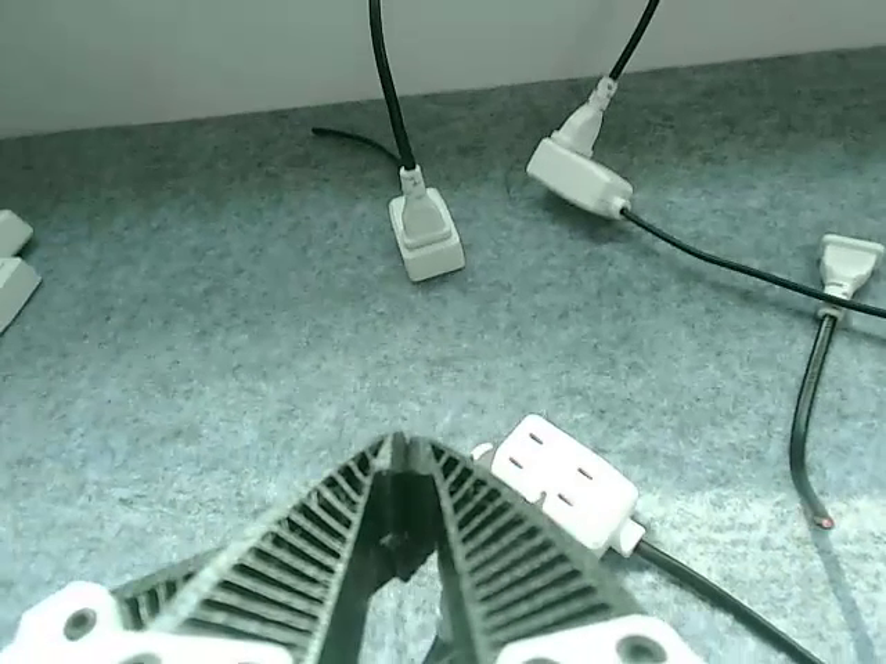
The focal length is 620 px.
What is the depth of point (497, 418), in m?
0.258
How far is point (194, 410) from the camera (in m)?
0.292
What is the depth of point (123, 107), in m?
0.466
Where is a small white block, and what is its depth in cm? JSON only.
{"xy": [17, 231], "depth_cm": 38.7}
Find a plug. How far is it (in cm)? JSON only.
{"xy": [425, 234], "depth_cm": 29.9}
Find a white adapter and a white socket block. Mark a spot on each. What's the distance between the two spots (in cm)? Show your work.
White adapter: at (540, 459), depth ~ 22.0 cm
White socket block: at (435, 259), depth ~ 30.6 cm
Difference in the image plane ~ 9.1 cm
Depth difference = 30.6 - 22.0 = 8.6 cm
Total distance = sqrt(difference in the image plane**2 + depth difference**2) = sqrt(9.1**2 + 8.6**2) = 12.5 cm
